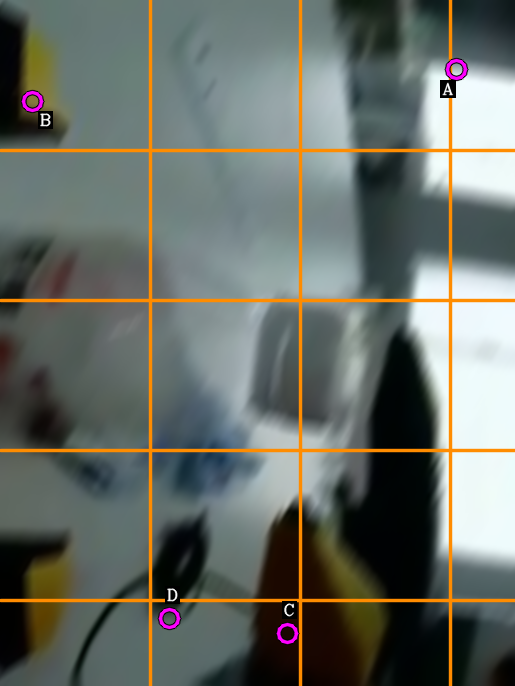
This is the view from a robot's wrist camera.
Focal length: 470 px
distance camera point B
0.083 m
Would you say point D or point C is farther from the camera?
point D
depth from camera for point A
3.642 m
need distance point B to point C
0.140 m
